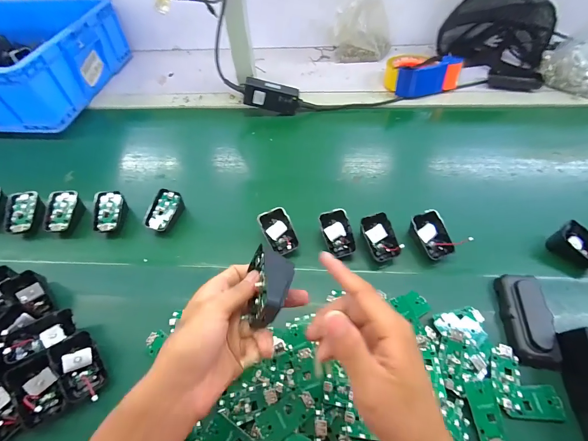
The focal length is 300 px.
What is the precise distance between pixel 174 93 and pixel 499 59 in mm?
811

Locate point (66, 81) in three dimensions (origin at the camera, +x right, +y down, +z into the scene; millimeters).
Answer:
(-491, -302, 640)

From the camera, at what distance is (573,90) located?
63.8 cm

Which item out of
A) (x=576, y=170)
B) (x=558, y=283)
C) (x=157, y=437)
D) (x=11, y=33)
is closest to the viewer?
(x=157, y=437)

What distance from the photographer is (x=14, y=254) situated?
1.628 feet

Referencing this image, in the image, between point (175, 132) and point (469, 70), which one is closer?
point (469, 70)

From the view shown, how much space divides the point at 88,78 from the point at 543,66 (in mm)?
1084

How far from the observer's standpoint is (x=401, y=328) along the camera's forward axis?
226 mm

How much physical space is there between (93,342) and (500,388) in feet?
1.573

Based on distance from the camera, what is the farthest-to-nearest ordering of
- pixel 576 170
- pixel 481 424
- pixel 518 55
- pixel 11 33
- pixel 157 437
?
pixel 11 33, pixel 518 55, pixel 576 170, pixel 481 424, pixel 157 437

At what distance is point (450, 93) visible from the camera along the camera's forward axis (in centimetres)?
66.9

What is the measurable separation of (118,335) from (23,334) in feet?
0.408

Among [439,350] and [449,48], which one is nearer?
[439,350]

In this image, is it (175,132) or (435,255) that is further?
(175,132)

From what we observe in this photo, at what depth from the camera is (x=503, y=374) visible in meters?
0.357

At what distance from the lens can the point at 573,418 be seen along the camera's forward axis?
0.338 meters

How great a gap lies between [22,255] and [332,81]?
0.711 metres

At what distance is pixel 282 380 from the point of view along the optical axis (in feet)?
1.166

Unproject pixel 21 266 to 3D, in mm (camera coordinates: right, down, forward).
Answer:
(-389, 65, 434)

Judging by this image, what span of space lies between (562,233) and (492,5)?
54.2 centimetres

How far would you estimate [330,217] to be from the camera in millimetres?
460

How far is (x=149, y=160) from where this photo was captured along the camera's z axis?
0.601 m

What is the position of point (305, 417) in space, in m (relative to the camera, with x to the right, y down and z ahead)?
(0.013, 0.208, 0.333)
